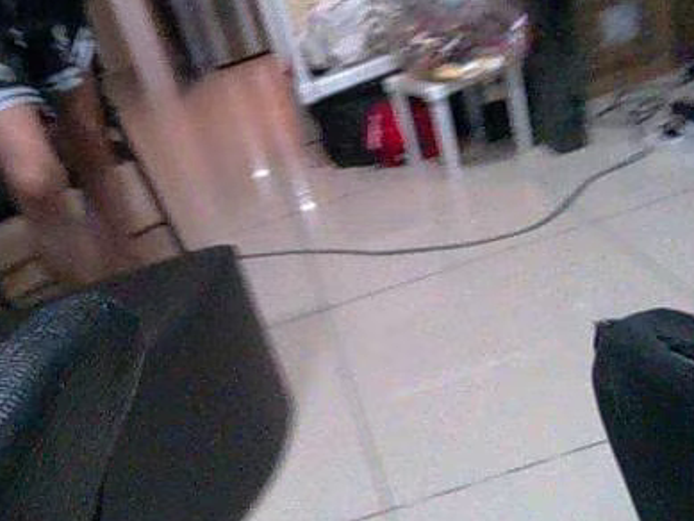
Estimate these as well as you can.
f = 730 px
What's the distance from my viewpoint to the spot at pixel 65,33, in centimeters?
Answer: 126.5 centimeters
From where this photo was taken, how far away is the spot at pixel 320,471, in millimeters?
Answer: 1060 millimeters
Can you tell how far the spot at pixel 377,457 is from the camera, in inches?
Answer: 41.5 inches
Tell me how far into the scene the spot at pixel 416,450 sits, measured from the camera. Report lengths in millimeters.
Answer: 1045 millimeters
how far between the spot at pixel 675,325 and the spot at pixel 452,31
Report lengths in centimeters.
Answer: 165.1 centimeters
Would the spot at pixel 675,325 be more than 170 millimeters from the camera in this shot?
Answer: no
